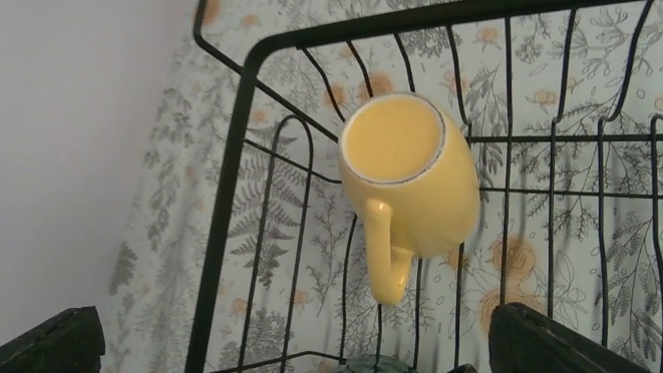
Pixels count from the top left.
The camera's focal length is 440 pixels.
To approach the cream mug from its side facing toward the gripper, should you come in from the right or left, in the camera's view?
(a) right
(b) left
b
To get the cream mug closer to the gripper, should someone slide it right or left in the camera image?
(a) left
(b) right
a
